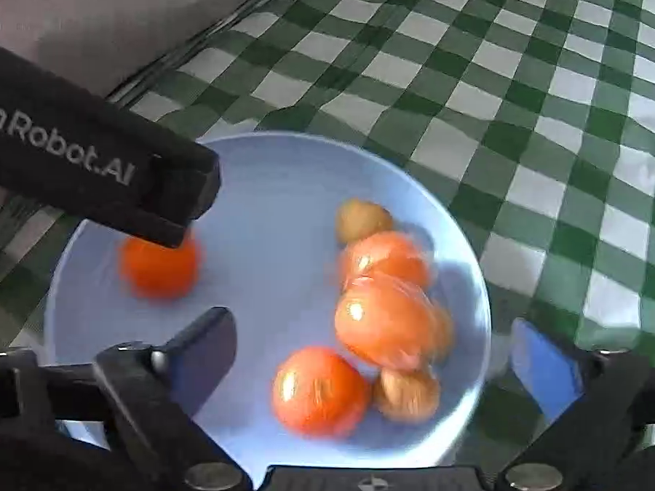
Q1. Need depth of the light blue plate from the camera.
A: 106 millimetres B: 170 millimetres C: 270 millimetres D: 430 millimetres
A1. C

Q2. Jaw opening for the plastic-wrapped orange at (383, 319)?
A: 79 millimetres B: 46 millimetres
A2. B

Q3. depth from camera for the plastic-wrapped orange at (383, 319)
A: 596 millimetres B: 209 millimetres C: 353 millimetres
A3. B

